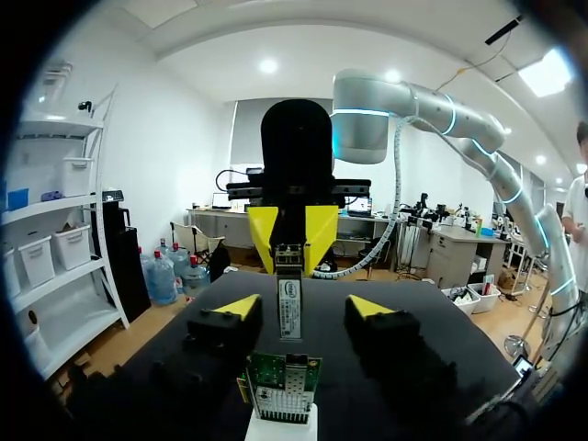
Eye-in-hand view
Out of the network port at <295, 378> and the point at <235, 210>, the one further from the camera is the point at <235, 210>.
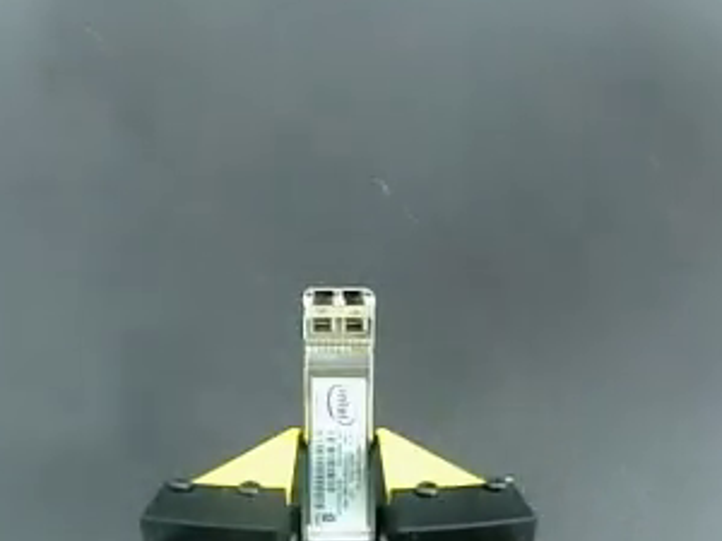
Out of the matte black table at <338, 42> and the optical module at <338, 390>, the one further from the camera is the matte black table.
